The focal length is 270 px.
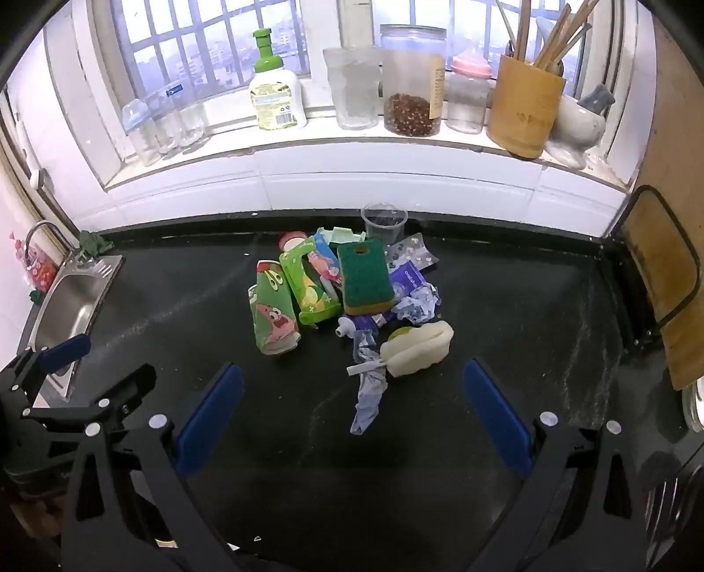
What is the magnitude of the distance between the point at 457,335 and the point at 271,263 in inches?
11.08

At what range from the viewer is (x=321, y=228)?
433mm

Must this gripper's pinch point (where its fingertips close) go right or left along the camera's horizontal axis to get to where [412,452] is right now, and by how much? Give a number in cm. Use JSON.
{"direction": "right", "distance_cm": 6.6}

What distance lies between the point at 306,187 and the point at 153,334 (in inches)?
14.38

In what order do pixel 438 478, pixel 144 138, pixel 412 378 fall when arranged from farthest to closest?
pixel 144 138 → pixel 412 378 → pixel 438 478

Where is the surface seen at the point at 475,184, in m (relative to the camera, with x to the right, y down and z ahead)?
(0.185, -0.159, 0.359)

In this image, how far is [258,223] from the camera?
461mm

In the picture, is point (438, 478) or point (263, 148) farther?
point (263, 148)

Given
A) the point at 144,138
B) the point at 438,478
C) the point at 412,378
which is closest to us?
the point at 438,478

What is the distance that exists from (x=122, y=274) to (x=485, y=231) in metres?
0.774

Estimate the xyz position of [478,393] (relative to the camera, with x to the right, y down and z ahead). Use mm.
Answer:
(51, 43, 97)

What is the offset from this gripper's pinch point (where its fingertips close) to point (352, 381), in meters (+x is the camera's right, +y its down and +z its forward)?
(-0.002, 0.078, 0.191)

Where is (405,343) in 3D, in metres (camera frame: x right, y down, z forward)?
(0.056, 0.059, 0.286)

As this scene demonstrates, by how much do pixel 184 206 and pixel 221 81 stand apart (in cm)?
26.1

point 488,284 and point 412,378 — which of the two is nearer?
point 412,378

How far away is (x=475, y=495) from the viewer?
0.222 metres

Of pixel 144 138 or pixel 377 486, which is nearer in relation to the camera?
pixel 377 486

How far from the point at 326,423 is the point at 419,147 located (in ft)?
1.233

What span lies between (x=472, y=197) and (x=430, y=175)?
0.080 metres

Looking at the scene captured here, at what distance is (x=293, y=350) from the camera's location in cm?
34.7

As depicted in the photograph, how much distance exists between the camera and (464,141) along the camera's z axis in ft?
1.028

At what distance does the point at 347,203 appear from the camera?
429 mm

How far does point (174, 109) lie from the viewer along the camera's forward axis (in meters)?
0.342

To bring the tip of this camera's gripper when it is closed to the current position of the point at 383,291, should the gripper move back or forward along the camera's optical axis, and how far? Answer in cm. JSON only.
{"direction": "forward", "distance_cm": 20.0}

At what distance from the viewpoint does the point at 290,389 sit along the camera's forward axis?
318mm

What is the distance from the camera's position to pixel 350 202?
1.399 ft

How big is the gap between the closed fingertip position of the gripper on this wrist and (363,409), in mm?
185
